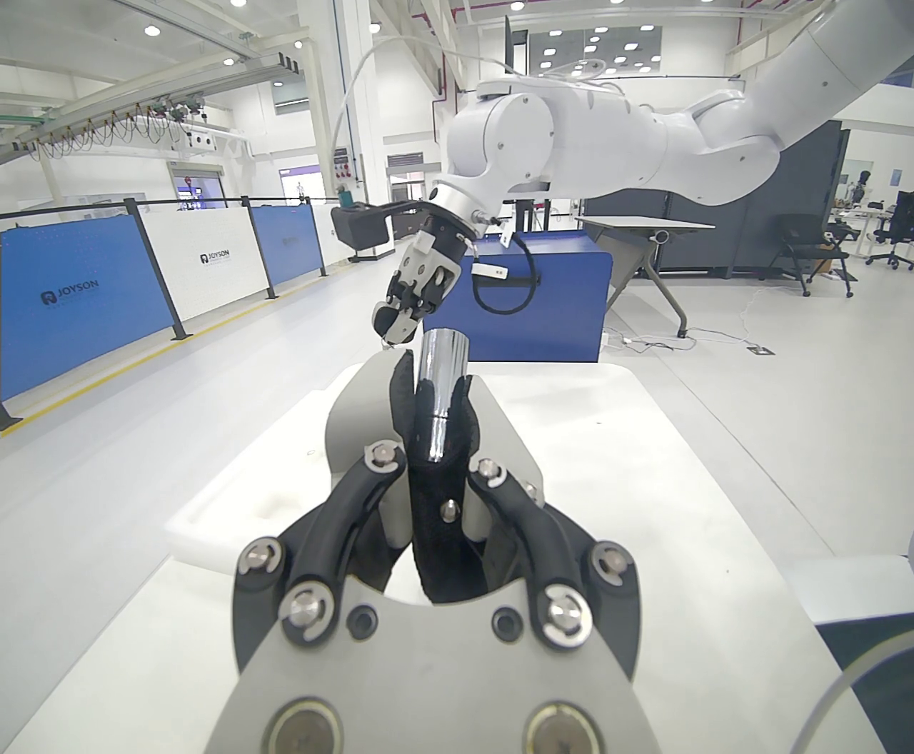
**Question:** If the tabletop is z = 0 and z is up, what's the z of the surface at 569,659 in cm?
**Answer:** 23.0 centimeters.

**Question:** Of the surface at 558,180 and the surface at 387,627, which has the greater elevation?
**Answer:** The surface at 558,180.

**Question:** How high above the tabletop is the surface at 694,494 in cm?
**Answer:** 0.0 centimeters.

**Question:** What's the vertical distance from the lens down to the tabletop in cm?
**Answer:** 29.5 centimeters.

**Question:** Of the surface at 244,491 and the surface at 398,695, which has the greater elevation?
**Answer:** The surface at 398,695.

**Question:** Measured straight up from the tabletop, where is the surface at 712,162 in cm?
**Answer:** 34.0 centimeters.

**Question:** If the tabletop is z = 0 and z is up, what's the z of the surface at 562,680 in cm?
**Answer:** 22.9 centimeters.

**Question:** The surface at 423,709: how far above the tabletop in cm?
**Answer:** 23.1 centimeters.

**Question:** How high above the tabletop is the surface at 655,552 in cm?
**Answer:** 0.0 centimeters.

